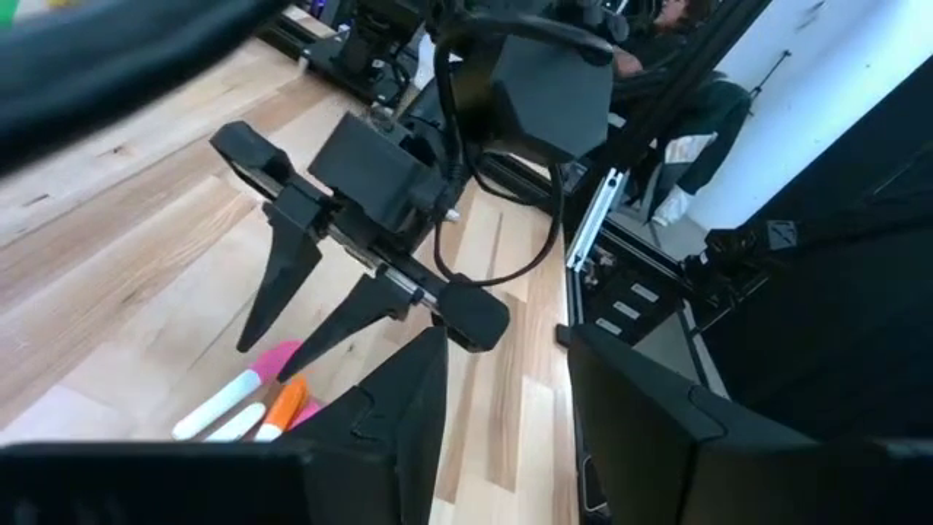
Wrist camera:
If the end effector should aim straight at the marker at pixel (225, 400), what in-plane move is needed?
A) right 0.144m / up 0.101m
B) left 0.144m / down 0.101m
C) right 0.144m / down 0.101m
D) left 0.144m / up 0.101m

B

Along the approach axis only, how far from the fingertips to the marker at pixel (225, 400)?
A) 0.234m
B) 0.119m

B

